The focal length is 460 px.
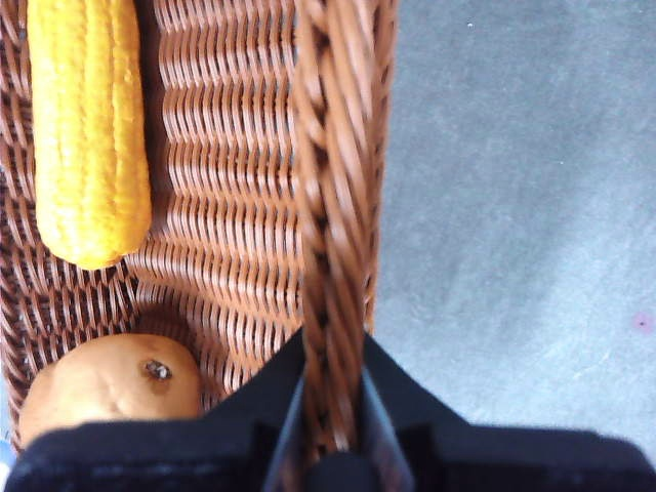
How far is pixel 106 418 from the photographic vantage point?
0.178m

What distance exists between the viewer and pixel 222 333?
19.8 cm

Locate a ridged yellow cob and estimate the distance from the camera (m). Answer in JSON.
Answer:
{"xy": [90, 123], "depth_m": 0.183}

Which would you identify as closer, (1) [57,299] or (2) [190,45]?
(2) [190,45]

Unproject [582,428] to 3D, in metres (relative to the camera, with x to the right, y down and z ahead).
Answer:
(0.142, 0.106, 0.267)

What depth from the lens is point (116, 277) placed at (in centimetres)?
23.0

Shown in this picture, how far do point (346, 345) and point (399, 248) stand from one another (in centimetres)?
18.3

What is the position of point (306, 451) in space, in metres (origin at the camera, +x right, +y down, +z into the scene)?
(-0.006, 0.040, 0.090)

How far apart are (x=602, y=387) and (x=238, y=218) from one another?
225 mm

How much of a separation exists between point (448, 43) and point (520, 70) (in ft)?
0.137

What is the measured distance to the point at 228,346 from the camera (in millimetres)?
197

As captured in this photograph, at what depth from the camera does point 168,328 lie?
0.724 ft

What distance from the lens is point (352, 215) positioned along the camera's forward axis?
0.093 meters

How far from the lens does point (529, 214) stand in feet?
0.850

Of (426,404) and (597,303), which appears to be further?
(597,303)

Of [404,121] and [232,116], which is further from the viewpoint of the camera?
[404,121]

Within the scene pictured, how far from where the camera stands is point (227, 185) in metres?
0.186

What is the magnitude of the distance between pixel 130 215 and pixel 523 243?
204 millimetres
